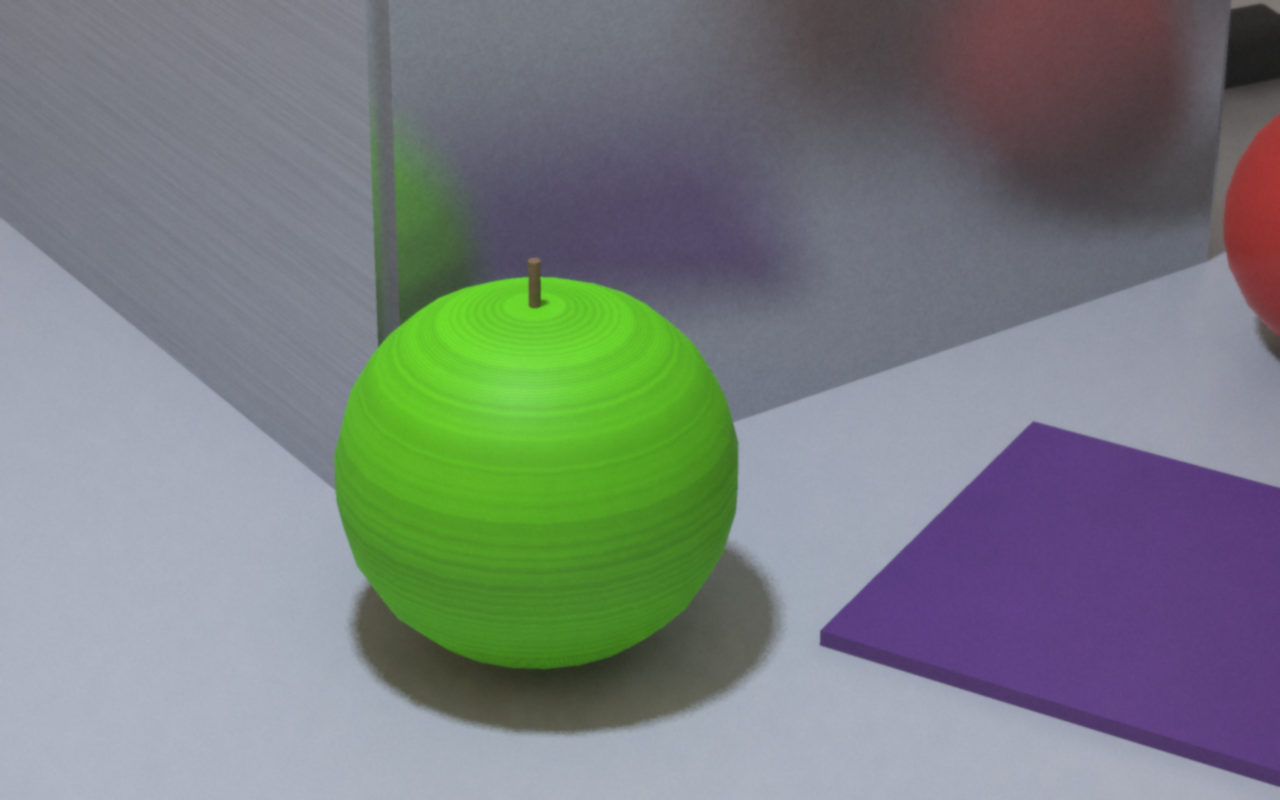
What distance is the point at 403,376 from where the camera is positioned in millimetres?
752

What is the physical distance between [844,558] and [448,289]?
4.12 inches

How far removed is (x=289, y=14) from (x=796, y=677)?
0.582 feet

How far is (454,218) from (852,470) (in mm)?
116

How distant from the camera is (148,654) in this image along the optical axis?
30.98 inches

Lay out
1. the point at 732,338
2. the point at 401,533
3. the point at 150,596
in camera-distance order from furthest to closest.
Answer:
1. the point at 732,338
2. the point at 150,596
3. the point at 401,533

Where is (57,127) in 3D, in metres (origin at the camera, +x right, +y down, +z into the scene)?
(-0.143, -0.067, 0.922)

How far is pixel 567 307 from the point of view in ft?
2.49

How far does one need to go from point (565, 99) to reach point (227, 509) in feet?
0.40

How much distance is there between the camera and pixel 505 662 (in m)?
0.76

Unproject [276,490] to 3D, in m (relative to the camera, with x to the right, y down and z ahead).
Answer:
(-0.082, 0.020, 0.847)

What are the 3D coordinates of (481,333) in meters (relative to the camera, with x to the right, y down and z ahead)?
(-0.032, -0.013, 0.751)

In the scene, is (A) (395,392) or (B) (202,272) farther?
(B) (202,272)

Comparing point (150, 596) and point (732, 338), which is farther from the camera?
point (732, 338)

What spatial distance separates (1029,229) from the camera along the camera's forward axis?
0.91 metres

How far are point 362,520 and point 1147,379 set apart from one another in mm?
226

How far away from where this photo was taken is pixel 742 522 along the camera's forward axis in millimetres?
834

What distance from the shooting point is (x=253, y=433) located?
0.87 metres

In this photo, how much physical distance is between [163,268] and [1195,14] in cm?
25.6

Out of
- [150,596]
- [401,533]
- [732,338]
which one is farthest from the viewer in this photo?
[732,338]

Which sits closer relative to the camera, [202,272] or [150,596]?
[150,596]

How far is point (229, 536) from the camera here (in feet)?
2.72

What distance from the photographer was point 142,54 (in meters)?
0.87
